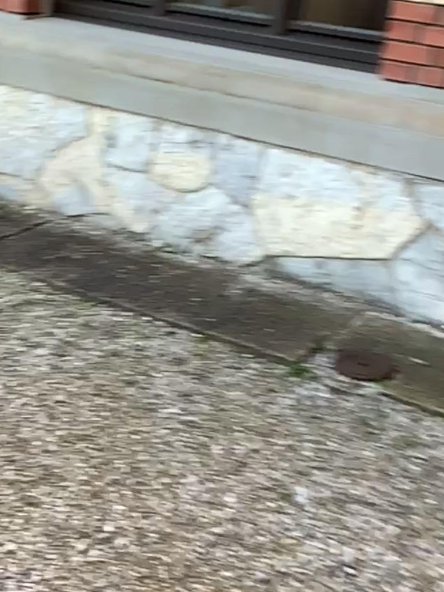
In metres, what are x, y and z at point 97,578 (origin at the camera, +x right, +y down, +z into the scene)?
(-0.28, 0.64, 2.58)

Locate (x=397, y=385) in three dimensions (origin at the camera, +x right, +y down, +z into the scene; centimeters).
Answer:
(57, 29, 378)

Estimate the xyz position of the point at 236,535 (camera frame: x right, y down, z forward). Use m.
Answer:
(0.03, 0.59, 2.83)

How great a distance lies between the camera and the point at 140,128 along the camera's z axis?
15.5 ft

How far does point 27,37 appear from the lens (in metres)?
4.88

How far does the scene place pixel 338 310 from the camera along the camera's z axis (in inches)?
167

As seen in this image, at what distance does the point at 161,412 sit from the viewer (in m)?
3.41

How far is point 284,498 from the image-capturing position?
3.03m

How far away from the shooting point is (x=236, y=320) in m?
4.08

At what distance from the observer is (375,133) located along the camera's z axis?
4.22 m

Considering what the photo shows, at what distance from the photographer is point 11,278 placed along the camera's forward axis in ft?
14.0

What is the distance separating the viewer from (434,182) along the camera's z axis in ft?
13.6
